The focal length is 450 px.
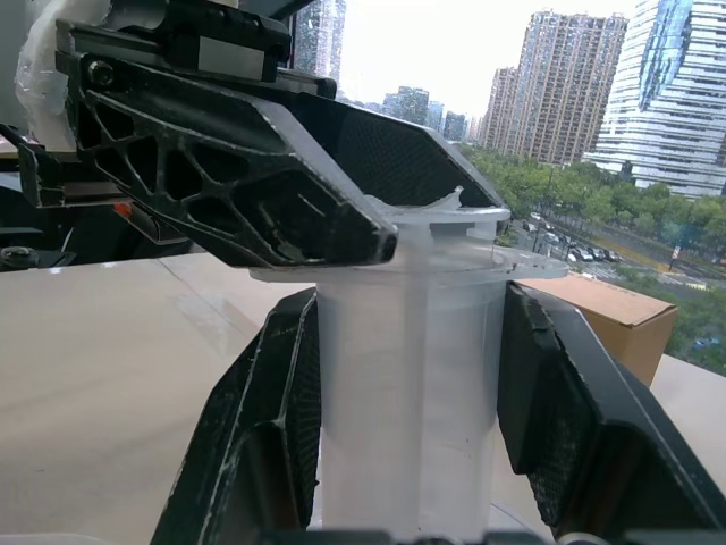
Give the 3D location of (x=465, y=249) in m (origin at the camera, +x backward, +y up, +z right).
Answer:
(-0.078, 0.004, 0.019)

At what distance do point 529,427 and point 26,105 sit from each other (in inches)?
5.07

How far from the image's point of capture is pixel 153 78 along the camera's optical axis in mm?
81

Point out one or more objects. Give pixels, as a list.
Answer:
- clear syringe (408, 374)

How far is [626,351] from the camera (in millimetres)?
326

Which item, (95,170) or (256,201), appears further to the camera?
(95,170)

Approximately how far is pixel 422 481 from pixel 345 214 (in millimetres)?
57

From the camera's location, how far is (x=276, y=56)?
0.116 metres

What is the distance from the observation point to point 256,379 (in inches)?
2.68

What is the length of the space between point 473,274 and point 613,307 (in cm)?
32.9

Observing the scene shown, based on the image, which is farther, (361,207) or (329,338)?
(329,338)

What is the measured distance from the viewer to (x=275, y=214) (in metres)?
0.069

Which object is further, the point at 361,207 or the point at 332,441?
the point at 332,441

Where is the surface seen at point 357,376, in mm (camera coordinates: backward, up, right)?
(-84, -20, 0)

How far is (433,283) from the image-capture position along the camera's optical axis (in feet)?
0.253

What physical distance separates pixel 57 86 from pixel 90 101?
2.9 cm

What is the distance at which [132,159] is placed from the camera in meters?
0.082

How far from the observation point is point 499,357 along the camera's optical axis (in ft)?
0.286
